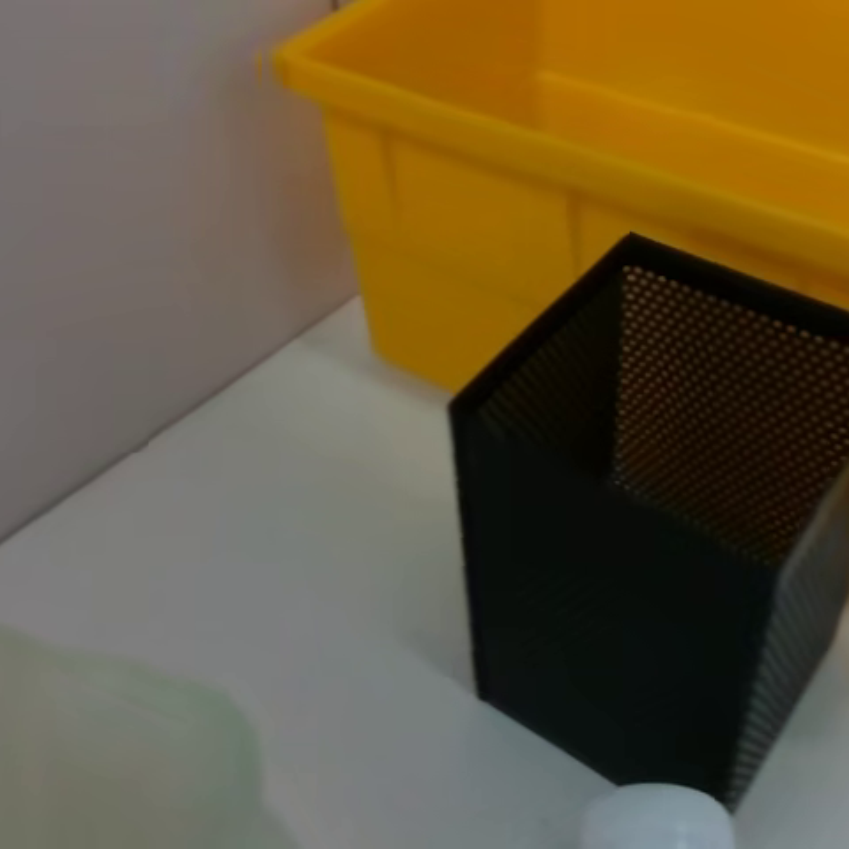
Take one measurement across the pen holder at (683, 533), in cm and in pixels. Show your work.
Physical size ~ 13.3 cm
Edge pixels: (559, 748), (732, 271)
Size in pixels = sqrt((732 - 559)**2 + (748 - 271)**2) = 507 px
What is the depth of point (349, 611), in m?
0.326
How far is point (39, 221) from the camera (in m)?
0.295
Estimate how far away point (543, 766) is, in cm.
28.8
